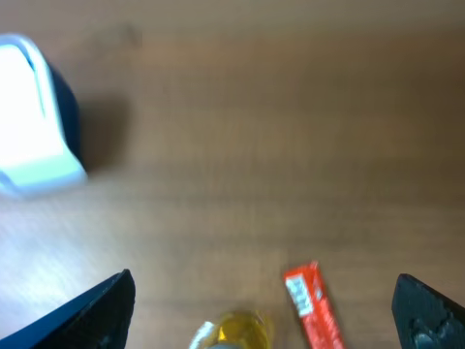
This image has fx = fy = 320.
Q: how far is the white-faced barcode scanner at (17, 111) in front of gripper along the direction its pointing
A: ~19.8 cm.
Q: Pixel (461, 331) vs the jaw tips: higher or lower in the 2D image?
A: Lower.
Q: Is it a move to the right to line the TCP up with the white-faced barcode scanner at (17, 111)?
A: No.
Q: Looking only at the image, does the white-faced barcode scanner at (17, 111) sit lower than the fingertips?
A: No.
